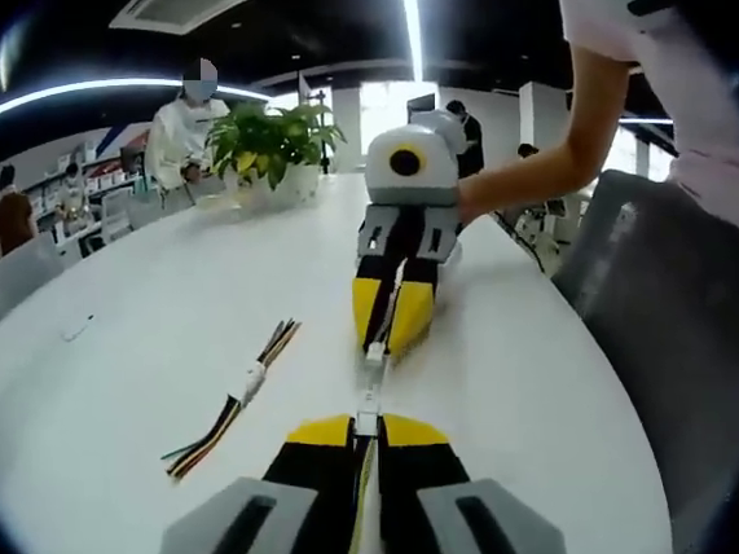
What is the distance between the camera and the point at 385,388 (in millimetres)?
164

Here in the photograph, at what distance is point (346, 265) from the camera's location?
1.118 feet

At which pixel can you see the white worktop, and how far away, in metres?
[140, 317], 0.236 metres

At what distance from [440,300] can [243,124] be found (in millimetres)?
634

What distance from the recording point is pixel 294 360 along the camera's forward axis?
0.19 meters

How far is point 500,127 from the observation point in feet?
13.62

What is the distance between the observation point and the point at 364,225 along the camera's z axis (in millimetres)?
236

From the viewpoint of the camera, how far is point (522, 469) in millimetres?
100

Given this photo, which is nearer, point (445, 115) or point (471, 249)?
point (445, 115)

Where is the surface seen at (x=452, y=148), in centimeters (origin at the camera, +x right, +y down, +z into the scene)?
(6.7, -10.5, 19.8)

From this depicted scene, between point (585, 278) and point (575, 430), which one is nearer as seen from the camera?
point (575, 430)

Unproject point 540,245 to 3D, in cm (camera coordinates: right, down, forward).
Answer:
(204.3, -40.1, 280.9)

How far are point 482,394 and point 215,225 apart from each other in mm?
687

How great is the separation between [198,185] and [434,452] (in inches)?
56.13

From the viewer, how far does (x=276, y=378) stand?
0.17 m

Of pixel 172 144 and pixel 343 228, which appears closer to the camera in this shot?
pixel 343 228

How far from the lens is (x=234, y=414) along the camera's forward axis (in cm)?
13.9

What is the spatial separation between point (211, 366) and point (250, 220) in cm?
51.8
